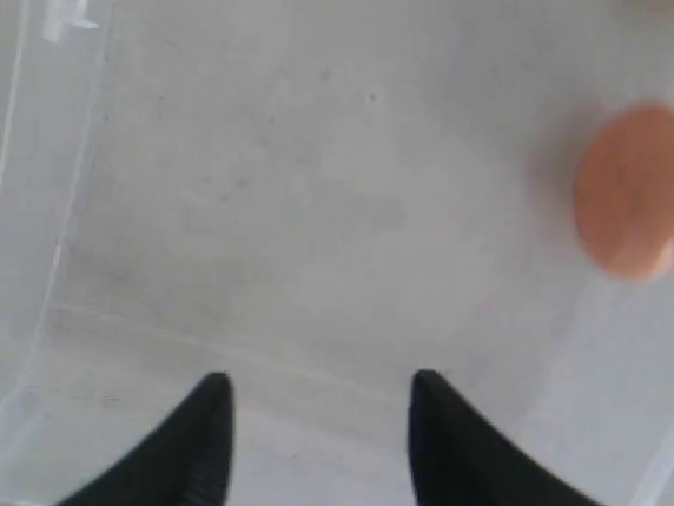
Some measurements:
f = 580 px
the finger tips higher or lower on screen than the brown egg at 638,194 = lower
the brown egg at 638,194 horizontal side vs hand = right
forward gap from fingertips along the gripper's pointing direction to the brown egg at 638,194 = 0.09m
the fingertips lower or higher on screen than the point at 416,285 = lower
